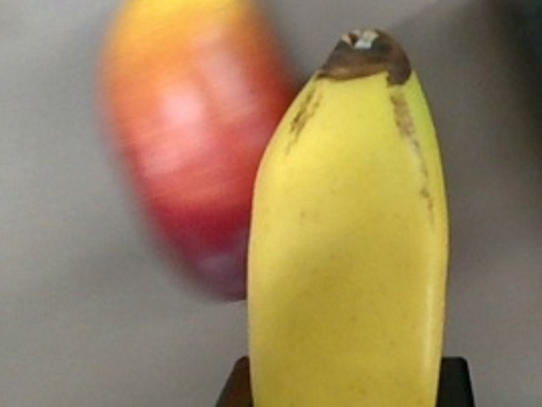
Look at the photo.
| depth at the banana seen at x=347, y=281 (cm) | 14.0 |
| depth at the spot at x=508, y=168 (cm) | 31.8 |
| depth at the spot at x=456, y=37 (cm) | 30.0 |
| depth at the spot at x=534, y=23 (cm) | 29.7 |
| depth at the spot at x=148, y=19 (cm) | 26.2 |
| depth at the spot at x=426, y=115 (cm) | 15.1 |
